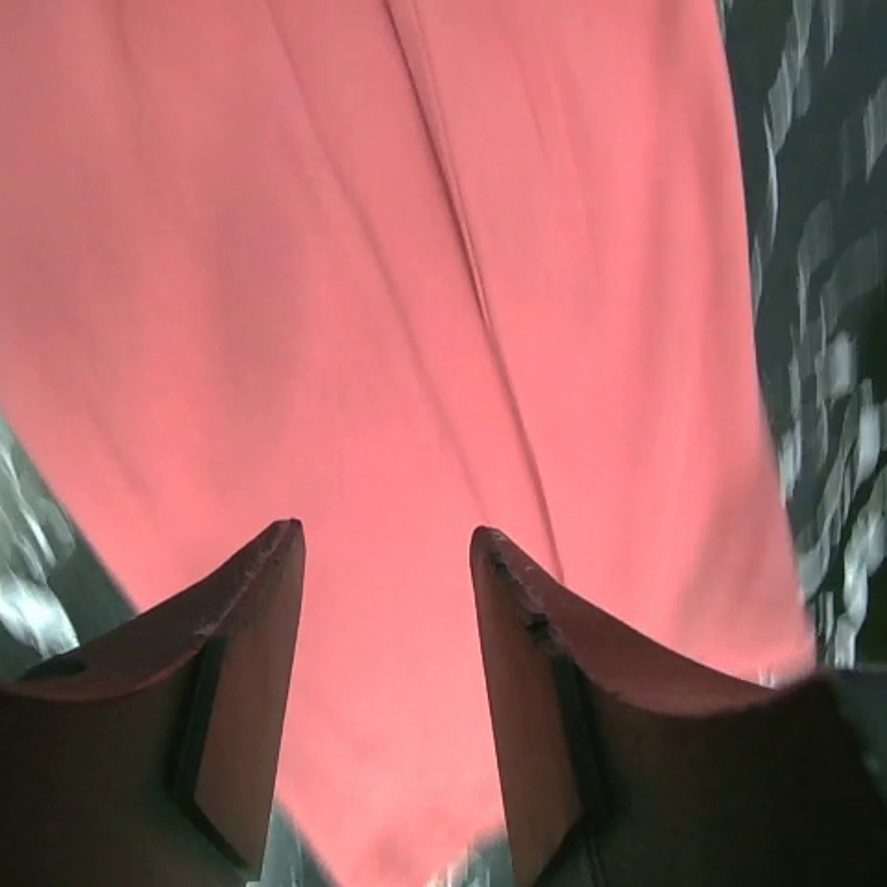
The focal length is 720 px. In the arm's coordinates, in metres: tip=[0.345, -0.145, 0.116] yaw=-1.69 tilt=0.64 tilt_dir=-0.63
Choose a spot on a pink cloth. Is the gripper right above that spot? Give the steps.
Pink cloth: at (383, 272)
Going straight down, the gripper lands at: (285, 414)
Gap right in the image ≈ 0.034 m
Gap up in the image ≈ 0.046 m
Image right, in the arm's axes = (cos(yaw), sin(yaw)) = (cos(-1.69), sin(-1.69)) = (-0.119, -0.993)
Image up, in the arm's axes = (-sin(yaw), cos(yaw)) = (0.993, -0.119)
Move = gap right * image right + gap up * image up = 0.034 * (-0.119, -0.993) + 0.046 * (0.993, -0.119) = (0.042, -0.039) m
Goal = tip + move = (0.345, -0.145) + (0.042, -0.039) = (0.387, -0.184) m
Length of the move = sqrt(0.042^2 + (-0.039)^2) = 0.057 m
Lined up (within 0.02 m)? 0.057 >= 0.02, so no
